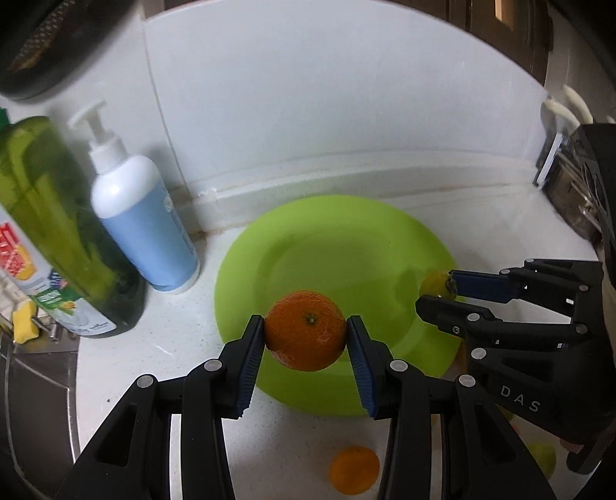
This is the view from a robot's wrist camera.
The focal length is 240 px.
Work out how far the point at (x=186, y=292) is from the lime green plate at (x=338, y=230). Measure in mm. 168 mm
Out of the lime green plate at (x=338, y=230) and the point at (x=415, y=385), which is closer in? the point at (x=415, y=385)
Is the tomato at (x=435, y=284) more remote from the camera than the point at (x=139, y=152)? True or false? false
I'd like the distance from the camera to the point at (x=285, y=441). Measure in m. 0.131 m
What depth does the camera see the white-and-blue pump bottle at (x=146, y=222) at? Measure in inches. 5.5 in
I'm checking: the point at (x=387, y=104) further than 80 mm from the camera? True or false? true
